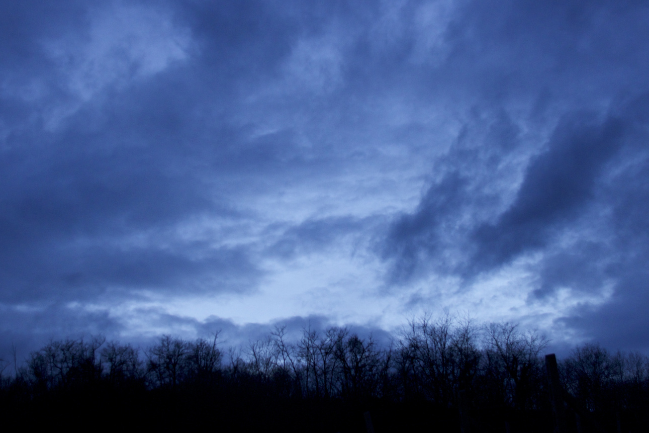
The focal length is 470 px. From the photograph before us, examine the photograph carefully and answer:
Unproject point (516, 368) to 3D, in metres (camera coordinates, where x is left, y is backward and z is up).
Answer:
(-21.11, -51.95, -16.85)

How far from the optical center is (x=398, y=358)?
55.7 m

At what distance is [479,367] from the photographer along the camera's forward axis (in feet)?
176

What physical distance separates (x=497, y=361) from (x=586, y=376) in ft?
54.9

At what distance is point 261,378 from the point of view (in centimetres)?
5516

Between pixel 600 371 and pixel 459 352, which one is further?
pixel 600 371

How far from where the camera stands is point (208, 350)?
5991cm

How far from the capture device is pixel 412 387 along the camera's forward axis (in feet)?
172

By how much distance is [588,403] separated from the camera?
5077 cm

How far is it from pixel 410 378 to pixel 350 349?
7945 mm

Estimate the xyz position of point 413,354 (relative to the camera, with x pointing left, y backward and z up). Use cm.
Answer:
(-1020, -5410, -1588)

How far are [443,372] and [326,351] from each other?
1459cm

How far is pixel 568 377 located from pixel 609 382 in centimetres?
547

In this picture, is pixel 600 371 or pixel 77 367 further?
pixel 600 371

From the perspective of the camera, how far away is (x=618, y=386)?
5571 cm

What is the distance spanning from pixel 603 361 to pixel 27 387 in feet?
260

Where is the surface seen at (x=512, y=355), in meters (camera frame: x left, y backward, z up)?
(-21.35, -53.72, -15.96)

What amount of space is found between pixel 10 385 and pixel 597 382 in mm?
62984

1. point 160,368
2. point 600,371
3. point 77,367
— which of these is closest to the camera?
point 77,367

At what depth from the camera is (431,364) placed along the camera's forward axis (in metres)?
52.2

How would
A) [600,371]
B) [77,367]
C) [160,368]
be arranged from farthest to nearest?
[600,371] > [160,368] > [77,367]

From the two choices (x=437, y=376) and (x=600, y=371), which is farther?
(x=600, y=371)

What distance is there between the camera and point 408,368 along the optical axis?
53.7 metres
